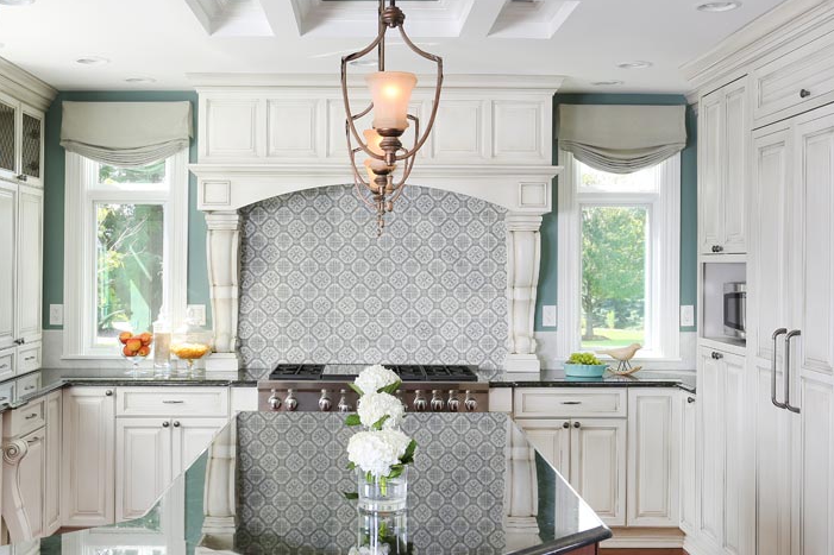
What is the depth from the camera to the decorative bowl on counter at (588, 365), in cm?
541.4
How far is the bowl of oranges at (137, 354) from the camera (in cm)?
548.0
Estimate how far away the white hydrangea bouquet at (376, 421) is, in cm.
229.9
